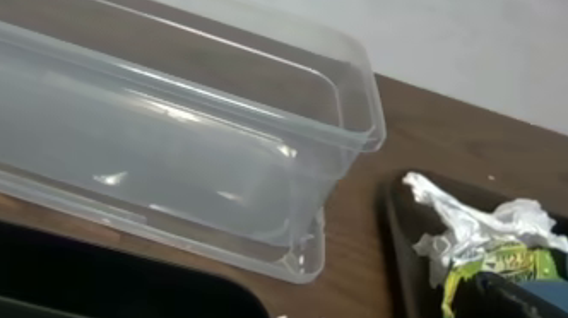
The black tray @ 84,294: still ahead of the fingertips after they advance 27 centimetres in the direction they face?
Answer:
No.
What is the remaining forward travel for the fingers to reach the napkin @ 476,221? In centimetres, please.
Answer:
Approx. 21.6 centimetres.
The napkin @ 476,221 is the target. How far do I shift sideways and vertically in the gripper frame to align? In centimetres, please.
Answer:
17.4 centimetres to the right, 15.0 centimetres down.
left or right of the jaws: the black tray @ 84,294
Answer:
Left.
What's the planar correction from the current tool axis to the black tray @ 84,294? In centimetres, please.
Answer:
5.7 centimetres to the left, 12.3 centimetres down.
